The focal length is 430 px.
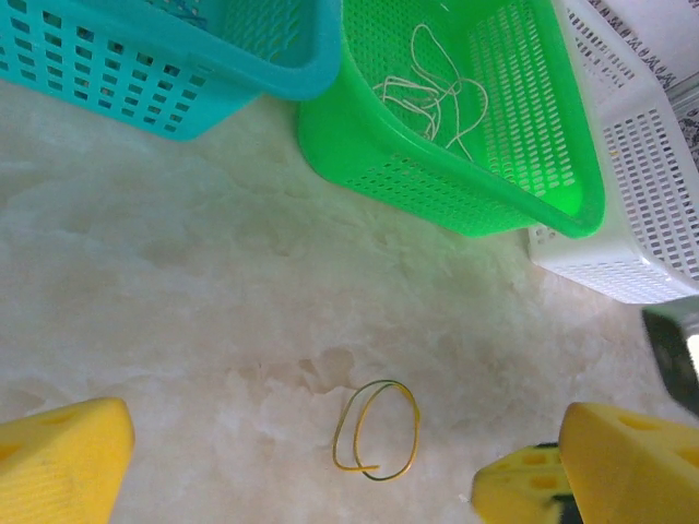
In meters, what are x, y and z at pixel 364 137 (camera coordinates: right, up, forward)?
(0.012, 0.072, 0.240)

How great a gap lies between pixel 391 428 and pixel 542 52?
377mm

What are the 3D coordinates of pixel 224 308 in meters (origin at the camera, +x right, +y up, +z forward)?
(-0.064, -0.023, 0.233)

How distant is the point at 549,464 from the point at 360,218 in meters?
0.194

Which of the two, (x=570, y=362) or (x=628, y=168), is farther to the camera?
(x=628, y=168)

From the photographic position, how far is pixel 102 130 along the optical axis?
8.93 inches

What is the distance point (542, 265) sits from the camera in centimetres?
42.6

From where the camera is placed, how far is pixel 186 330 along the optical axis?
0.713 feet

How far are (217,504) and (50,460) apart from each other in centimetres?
15.1

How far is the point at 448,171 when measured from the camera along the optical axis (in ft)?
0.768

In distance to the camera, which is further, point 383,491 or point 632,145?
point 632,145

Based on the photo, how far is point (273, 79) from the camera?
0.164 meters

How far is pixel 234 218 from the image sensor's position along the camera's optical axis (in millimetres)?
255

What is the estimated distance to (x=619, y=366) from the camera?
1.528ft

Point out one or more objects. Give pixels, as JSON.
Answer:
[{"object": "thin yellow-and-green cable", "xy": [414, 419]}]

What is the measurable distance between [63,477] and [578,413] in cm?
9.8

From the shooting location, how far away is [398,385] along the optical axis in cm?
28.3

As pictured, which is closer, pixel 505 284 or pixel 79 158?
pixel 79 158
